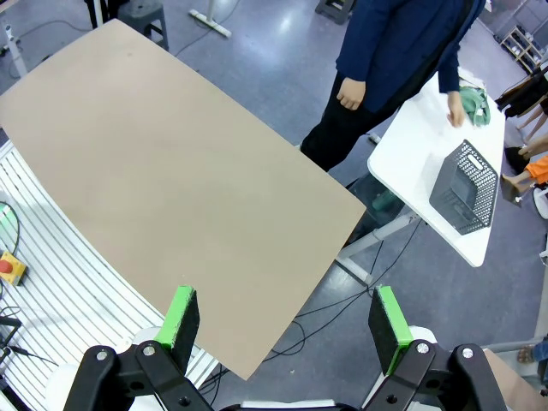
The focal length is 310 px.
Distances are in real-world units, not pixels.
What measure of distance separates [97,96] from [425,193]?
1152mm

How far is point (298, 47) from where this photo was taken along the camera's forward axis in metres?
2.449

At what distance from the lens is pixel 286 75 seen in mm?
2272

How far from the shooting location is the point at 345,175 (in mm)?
2059

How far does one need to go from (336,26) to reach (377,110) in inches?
92.24

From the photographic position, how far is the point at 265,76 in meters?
2.207

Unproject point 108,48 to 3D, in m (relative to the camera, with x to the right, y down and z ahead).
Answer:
(-0.596, -0.589, 0.888)

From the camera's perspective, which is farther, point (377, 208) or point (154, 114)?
point (377, 208)

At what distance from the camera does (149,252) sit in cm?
70.4

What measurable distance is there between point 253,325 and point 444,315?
1.759 metres

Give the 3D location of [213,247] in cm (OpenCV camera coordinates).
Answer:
(-15.1, 8.6, 75.1)

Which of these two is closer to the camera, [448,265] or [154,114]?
[154,114]

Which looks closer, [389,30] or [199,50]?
[389,30]

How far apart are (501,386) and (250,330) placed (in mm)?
1175

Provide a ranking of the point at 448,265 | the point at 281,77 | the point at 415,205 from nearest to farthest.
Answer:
1. the point at 415,205
2. the point at 448,265
3. the point at 281,77

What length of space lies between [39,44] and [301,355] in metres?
3.147

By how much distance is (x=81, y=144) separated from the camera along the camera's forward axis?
74.8 centimetres

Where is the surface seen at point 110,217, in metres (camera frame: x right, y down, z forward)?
(-0.411, 0.010, 0.706)

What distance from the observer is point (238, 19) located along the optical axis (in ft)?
7.935

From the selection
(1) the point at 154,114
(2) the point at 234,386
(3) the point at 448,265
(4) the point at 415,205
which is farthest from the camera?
(3) the point at 448,265

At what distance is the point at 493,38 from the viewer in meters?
4.376

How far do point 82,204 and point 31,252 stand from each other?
0.923 ft

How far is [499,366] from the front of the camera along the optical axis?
961mm
